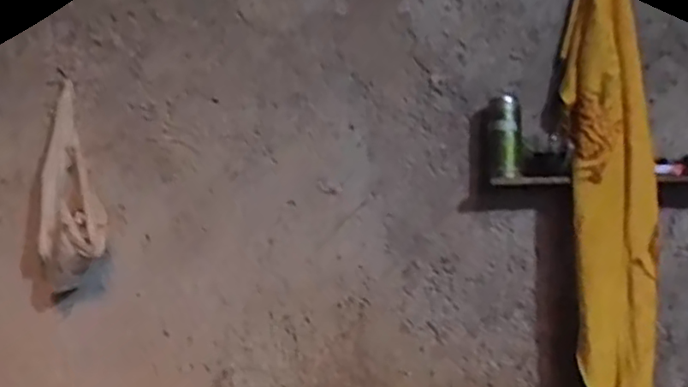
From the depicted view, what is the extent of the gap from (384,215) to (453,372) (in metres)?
0.36

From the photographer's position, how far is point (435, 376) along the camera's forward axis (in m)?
1.34

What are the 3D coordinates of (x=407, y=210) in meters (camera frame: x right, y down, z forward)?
(0.129, 0.034, 1.304)

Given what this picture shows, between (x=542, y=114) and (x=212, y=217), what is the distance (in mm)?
696

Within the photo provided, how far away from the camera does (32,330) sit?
1.43 meters

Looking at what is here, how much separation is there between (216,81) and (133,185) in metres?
0.29

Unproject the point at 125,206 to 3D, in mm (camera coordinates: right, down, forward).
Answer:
(-467, 28, 1370)

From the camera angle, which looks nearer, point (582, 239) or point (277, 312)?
point (582, 239)

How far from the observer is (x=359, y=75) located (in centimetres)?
128.0

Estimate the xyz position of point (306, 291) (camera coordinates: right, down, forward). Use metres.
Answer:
(-0.078, 0.205, 1.343)

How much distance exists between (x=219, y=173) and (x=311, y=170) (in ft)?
0.65

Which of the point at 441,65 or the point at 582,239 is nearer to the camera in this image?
the point at 582,239

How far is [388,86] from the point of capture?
1.28 meters

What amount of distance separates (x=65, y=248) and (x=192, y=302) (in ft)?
0.93

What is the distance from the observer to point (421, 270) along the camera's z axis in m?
1.31

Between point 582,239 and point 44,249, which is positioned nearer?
point 582,239

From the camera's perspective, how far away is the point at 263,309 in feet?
4.46

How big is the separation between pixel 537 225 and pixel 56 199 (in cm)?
95.2

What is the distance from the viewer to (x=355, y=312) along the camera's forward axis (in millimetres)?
1341

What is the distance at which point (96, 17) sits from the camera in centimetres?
133.0

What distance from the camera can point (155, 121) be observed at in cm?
134.6
